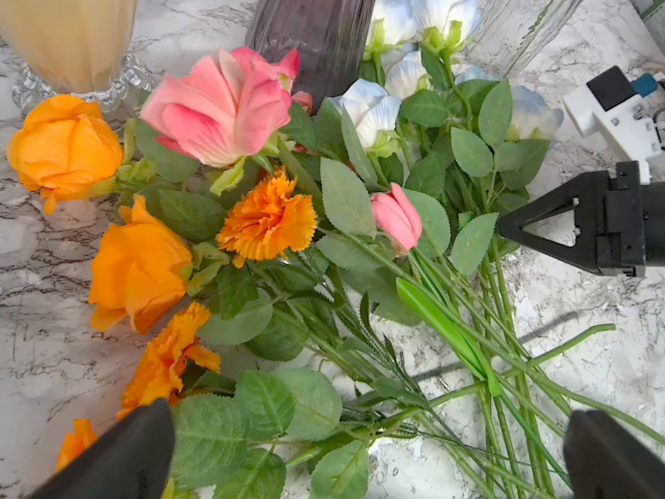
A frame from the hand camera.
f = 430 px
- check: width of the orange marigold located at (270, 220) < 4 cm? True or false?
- False
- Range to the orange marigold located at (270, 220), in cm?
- ~25.0 cm
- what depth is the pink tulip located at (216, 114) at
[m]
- ~0.234 m
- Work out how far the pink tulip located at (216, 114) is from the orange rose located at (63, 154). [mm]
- ~107 mm
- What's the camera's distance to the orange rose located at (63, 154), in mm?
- ~260 mm
